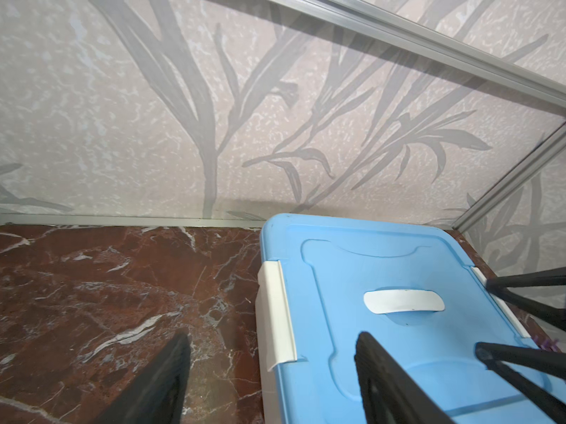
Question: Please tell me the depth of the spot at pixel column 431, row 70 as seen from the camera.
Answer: 0.427 m

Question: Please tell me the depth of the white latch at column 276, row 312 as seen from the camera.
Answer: 0.231 m

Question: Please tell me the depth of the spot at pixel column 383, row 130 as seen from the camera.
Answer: 0.494 m

